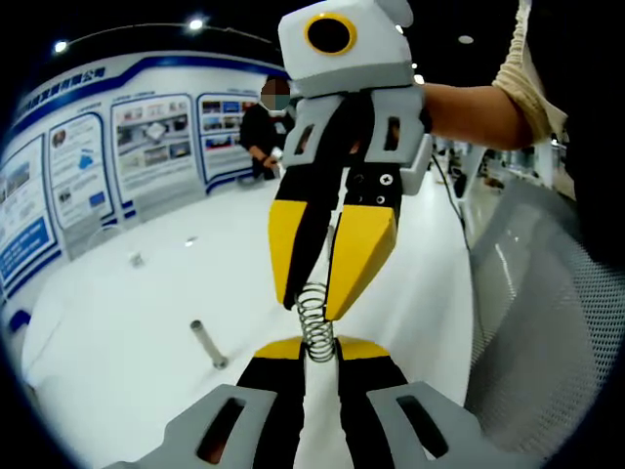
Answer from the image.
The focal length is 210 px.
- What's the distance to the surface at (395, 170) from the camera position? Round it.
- Around 8 cm
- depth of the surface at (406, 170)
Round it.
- Around 8 cm
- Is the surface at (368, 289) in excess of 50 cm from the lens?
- No
